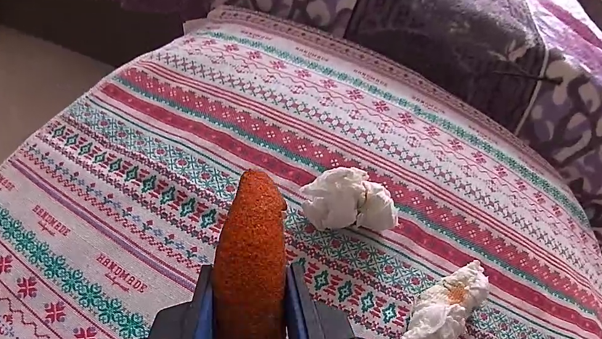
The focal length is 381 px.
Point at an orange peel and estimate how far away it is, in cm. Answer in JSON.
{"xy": [250, 271], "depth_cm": 10.3}
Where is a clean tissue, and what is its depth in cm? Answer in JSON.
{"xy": [349, 199], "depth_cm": 24.9}
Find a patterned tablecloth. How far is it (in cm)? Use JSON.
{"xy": [62, 258], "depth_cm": 23.3}
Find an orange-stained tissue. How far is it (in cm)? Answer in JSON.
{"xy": [444, 310], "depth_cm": 20.5}
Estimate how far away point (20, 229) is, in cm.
24.2
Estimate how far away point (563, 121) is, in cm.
36.2
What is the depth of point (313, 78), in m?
0.371
